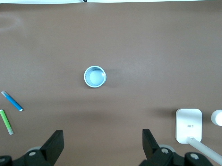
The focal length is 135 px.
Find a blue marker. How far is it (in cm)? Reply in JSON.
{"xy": [12, 100], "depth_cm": 64.4}
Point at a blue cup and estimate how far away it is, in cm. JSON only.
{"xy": [95, 76], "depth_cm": 63.9}
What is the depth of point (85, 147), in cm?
65.7
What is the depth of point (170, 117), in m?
0.647
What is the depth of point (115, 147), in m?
0.655
